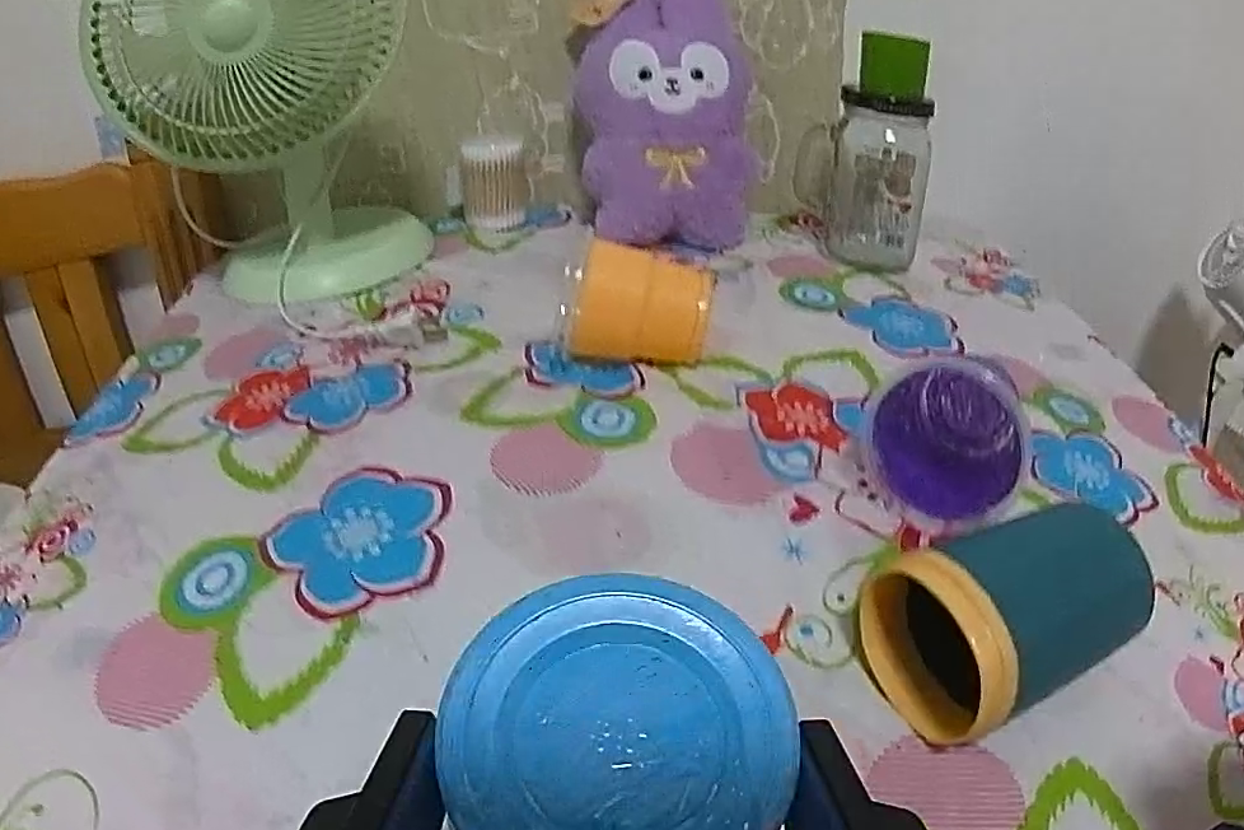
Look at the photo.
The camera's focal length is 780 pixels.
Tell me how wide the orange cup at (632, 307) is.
About 3.1 inches across.
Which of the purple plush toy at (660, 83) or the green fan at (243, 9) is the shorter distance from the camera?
That's the green fan.
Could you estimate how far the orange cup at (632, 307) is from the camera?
It's 15.8 inches away.
